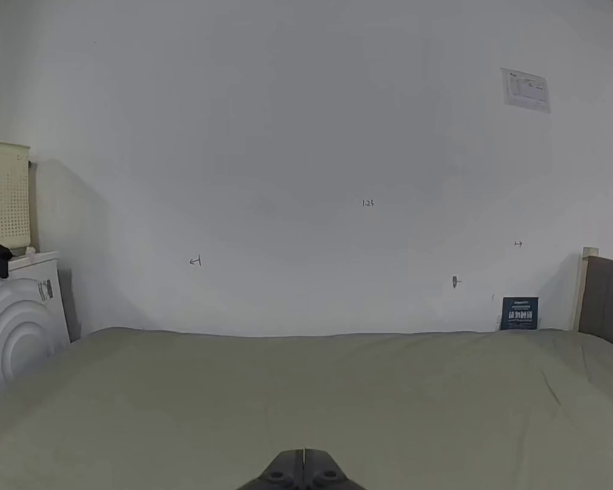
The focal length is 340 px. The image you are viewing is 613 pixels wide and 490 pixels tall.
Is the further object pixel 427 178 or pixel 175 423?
pixel 427 178

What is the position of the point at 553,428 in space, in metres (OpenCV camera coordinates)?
(0.515, 0.349, 0.510)

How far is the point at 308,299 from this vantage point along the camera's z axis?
1.245 meters

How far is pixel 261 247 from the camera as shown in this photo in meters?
1.243

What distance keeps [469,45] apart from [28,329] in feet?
6.470

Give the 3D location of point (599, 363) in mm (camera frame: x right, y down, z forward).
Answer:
(903, 312, 750)

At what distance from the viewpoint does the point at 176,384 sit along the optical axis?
2.556 feet

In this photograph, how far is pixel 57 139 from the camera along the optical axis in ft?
4.110

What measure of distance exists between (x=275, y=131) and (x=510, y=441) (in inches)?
45.87

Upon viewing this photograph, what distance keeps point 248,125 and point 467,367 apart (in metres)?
1.082

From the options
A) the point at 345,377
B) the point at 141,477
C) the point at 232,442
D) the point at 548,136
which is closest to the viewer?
the point at 141,477

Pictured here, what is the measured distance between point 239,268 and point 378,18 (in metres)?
1.118

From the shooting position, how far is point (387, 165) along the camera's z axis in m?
1.201

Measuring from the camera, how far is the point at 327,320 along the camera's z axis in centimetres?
124.4

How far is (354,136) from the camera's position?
1.200 metres

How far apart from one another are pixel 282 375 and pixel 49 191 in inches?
52.36

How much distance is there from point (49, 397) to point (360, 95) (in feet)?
4.465

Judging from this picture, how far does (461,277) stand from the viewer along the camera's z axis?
1.214 m

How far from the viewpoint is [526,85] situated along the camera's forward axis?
3.748ft

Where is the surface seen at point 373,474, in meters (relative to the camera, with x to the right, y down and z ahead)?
(0.110, 0.362, 0.454)

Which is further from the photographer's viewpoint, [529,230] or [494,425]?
[529,230]

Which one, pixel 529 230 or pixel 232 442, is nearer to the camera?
pixel 232 442

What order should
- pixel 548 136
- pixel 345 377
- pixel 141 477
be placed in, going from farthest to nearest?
pixel 548 136, pixel 345 377, pixel 141 477
